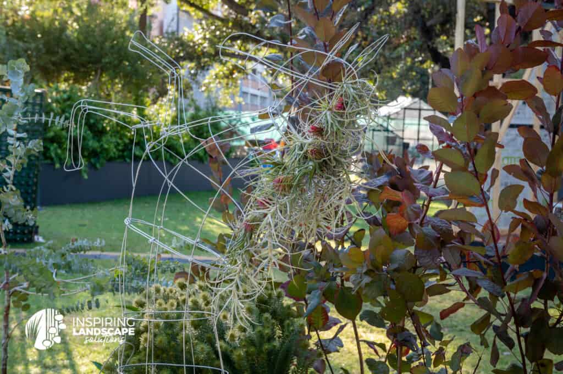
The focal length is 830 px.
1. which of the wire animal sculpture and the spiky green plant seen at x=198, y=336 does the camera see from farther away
The spiky green plant.
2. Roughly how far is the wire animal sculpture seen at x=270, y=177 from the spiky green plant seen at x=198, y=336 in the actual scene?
0.61 meters.
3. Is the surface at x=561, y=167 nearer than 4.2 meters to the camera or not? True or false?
True.
